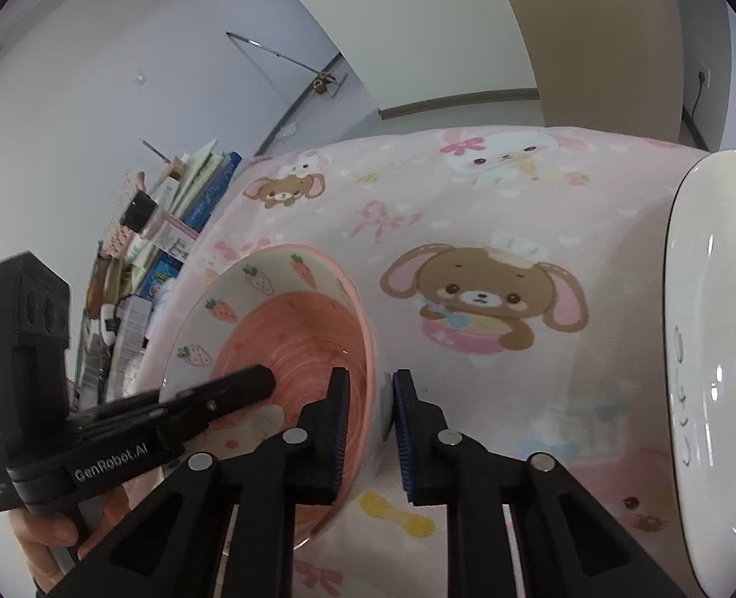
Looking at this photo, what's the depth of the point at (418, 333), in centimeters? -> 14.3 centimeters
Find the distance between the point at (155, 423) and the camera. (Unit: centimeters) -> 9.7 centimeters
Say the depth of the point at (369, 536). (Unit: centimeters) -> 10.8 centimeters
